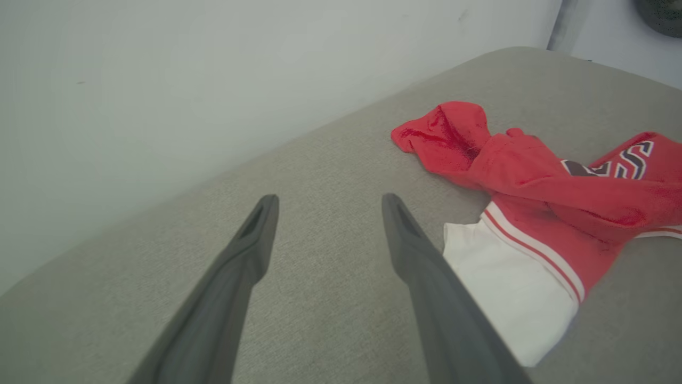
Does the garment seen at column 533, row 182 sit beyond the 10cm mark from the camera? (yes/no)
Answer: Yes.
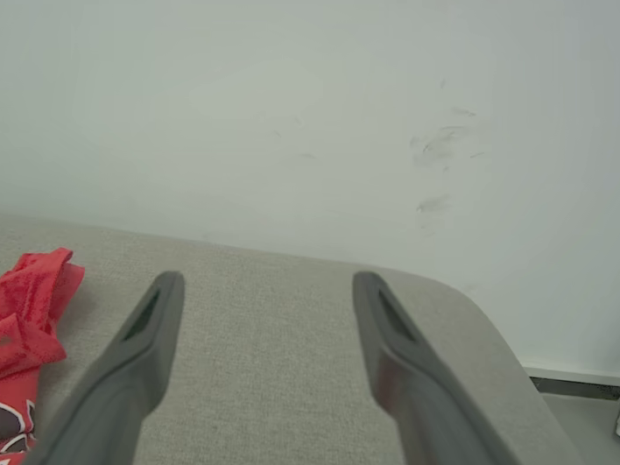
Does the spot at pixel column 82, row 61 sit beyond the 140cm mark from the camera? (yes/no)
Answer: No.
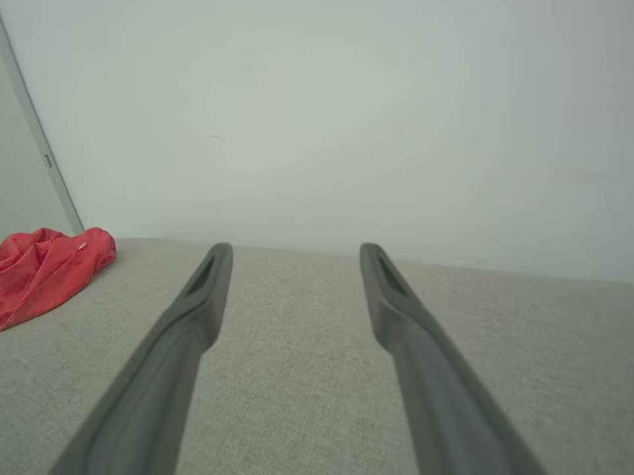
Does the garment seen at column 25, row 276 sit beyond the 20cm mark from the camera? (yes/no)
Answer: Yes.
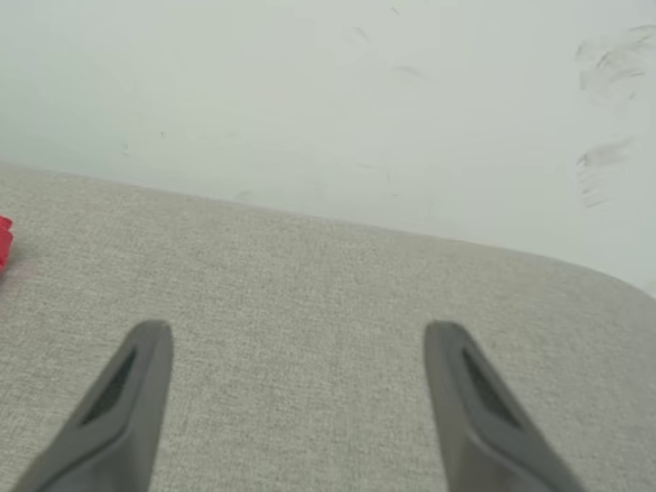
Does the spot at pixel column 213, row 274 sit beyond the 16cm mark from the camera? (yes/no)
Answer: Yes.
